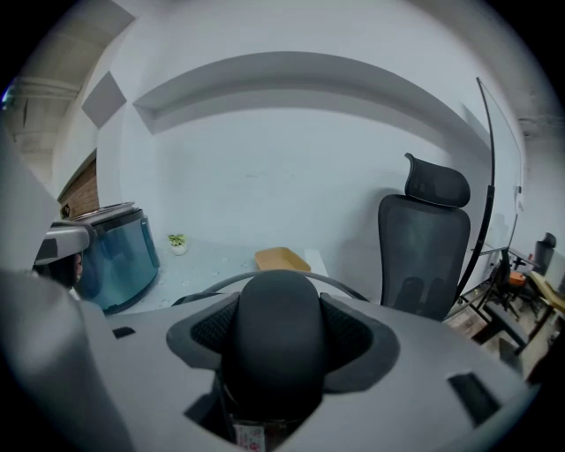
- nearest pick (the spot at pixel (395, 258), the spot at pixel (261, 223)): The spot at pixel (395, 258)
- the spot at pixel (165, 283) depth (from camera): 0.28 metres
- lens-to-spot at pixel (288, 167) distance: 0.50 metres
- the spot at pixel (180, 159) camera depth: 0.50 metres
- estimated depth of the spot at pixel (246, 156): 0.49 metres
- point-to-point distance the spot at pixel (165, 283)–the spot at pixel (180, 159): 0.55 metres
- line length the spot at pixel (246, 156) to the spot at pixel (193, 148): 0.26 metres
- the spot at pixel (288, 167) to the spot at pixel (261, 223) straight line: 0.26 metres
